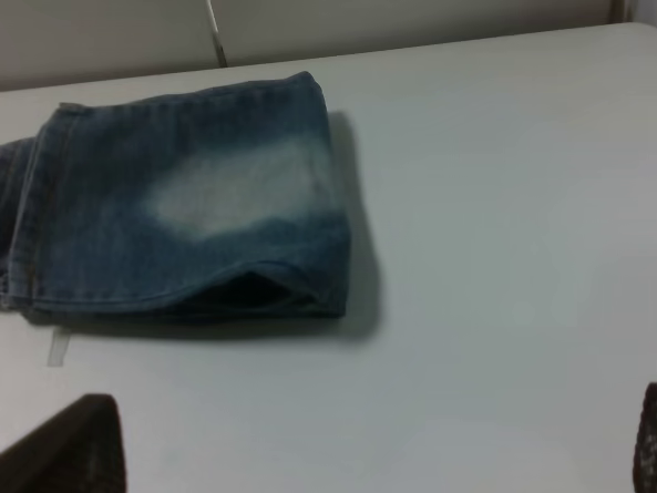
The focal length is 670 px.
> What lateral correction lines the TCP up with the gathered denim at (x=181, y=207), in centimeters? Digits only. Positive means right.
-13.2
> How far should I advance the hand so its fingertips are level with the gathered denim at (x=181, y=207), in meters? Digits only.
0.382
